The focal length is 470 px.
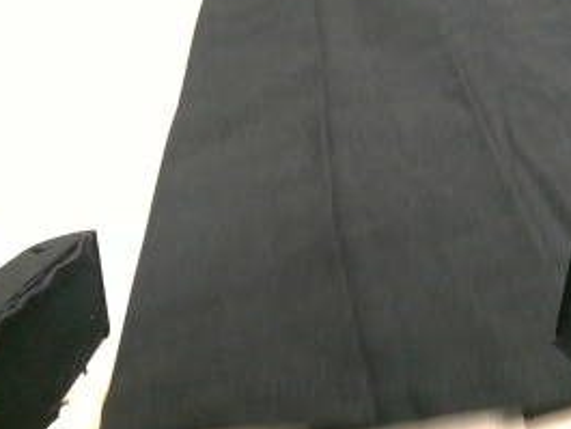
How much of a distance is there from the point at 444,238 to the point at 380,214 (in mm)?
26

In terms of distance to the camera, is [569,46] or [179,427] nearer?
[179,427]

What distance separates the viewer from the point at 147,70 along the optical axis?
216 mm

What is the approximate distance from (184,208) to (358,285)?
0.074 meters

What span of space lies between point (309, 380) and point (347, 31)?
0.569 ft

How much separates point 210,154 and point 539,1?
19.4 cm

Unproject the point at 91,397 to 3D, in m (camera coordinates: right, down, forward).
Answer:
(-0.062, 0.059, 0.149)

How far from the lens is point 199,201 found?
18.8 cm

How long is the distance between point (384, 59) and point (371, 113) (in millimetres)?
37

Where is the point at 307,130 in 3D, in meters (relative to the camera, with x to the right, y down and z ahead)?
(0.009, -0.037, 0.207)

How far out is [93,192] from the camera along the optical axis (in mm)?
183

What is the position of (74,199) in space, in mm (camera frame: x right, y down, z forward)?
(-81, -6, 181)

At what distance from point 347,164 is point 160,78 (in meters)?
0.094

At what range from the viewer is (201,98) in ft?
0.702

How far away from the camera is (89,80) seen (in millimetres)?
212

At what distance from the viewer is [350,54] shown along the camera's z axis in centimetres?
23.1

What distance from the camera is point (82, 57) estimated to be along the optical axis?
0.720 feet

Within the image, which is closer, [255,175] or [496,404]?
[496,404]

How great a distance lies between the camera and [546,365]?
0.152 meters

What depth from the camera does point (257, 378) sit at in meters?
0.153

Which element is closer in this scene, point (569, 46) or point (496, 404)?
point (496, 404)
